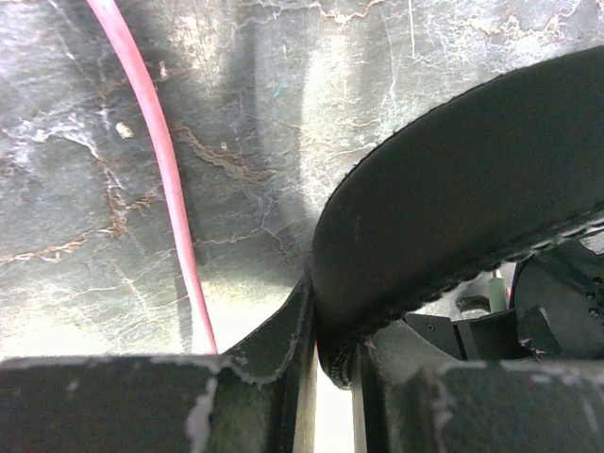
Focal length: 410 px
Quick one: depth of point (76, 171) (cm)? 9.4 cm
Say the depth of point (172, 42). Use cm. 8.8 cm
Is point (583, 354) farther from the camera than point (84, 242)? yes
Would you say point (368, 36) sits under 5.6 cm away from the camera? no
